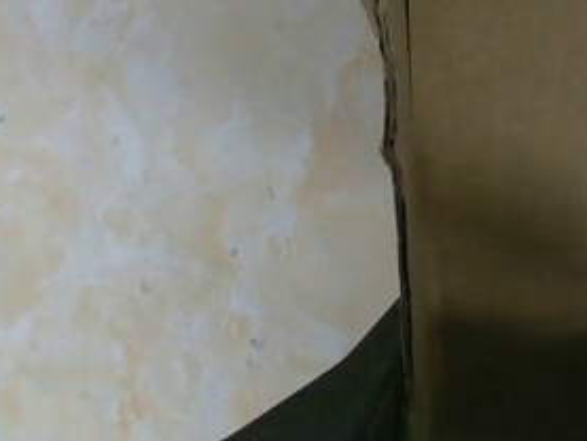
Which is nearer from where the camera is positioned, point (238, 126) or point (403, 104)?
point (403, 104)

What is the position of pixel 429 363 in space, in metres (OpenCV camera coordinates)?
(0.018, 0.019, 0.122)

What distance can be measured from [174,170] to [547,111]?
186 millimetres

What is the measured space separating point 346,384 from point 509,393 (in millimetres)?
33

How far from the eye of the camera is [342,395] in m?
0.099

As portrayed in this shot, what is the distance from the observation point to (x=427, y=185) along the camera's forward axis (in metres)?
0.121

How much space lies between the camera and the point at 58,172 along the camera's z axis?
30.5cm

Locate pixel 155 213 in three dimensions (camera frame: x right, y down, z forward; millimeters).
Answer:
(-39, -2, 295)

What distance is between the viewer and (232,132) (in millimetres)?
282

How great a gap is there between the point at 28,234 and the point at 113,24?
0.072 m

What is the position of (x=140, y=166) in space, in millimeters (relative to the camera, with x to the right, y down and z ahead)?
(-44, -16, 295)

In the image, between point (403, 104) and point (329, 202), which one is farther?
point (329, 202)

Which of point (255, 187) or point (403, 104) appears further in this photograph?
point (255, 187)

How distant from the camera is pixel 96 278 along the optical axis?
0.307 metres

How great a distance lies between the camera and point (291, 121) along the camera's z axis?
27.4 cm

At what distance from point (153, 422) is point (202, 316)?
0.129 ft

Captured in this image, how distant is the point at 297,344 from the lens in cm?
28.6

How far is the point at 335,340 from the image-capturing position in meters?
0.281

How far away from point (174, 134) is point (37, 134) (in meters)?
0.045

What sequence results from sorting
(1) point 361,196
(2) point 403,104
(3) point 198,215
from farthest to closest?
1. (3) point 198,215
2. (1) point 361,196
3. (2) point 403,104

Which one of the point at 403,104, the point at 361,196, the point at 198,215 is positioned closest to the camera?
the point at 403,104

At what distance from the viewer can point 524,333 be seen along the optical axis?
123 millimetres

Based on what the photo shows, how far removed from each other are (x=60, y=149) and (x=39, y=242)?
31mm
